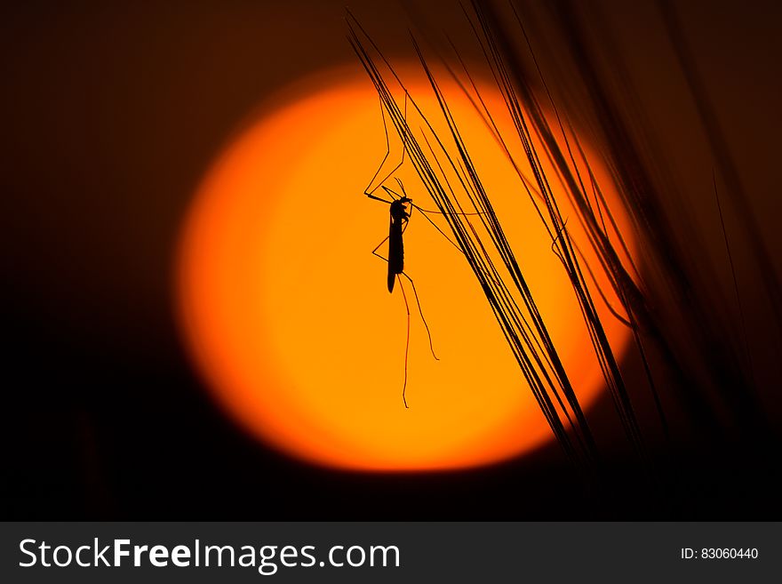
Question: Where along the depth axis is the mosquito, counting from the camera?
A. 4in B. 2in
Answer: A

